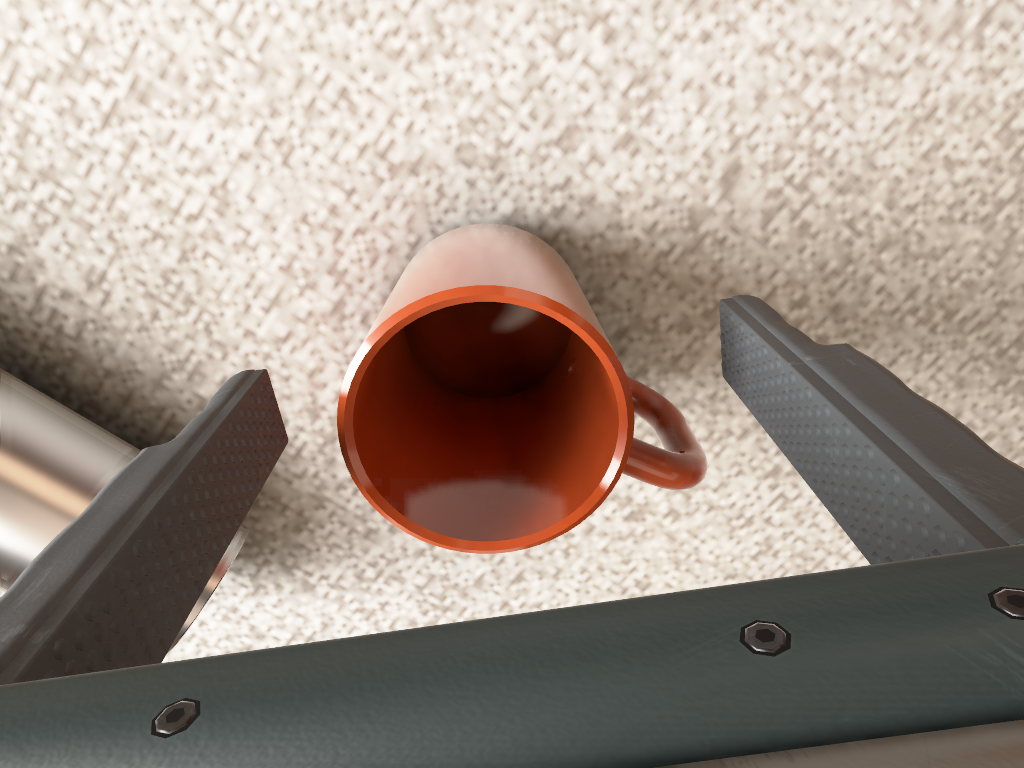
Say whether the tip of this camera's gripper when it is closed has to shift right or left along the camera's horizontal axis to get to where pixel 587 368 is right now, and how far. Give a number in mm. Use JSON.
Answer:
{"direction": "right", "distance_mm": 29}

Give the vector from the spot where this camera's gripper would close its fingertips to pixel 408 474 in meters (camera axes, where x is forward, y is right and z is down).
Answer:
(0.003, -0.026, 0.030)

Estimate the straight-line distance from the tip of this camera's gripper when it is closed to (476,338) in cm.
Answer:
6.8

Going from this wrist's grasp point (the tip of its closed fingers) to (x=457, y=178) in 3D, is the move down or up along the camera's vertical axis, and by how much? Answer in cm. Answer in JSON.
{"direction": "up", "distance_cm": 7.0}

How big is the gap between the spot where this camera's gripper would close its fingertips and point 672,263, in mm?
100

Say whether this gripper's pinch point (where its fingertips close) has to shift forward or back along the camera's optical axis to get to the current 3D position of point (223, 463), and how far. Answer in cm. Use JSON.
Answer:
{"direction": "back", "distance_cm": 3.9}

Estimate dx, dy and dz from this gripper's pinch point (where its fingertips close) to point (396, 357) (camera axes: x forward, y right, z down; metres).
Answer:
(0.043, -0.036, -0.006)

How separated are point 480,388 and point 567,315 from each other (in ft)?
0.374

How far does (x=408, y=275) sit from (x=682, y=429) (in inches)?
3.93

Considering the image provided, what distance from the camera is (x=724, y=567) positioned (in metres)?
0.325

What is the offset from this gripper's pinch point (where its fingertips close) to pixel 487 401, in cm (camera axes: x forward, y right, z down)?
(7.3, -0.5, 1.0)

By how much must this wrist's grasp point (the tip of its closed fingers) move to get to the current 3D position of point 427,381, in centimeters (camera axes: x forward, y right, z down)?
(6.5, -2.8, 0.2)

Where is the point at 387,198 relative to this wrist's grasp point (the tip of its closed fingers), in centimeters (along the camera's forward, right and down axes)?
(5.1, -4.1, -6.3)

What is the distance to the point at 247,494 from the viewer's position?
180 millimetres

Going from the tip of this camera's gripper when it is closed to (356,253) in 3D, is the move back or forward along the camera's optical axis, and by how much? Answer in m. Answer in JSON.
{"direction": "forward", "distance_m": 0.058}

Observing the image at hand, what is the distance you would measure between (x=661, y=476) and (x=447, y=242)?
10.2cm

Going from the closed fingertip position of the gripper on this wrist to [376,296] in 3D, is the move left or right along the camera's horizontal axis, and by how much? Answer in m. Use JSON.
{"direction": "left", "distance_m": 0.047}

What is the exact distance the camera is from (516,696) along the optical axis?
6.8cm

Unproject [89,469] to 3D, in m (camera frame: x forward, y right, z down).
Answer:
(0.250, -0.147, 0.030)

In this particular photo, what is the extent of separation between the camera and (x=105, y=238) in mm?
262
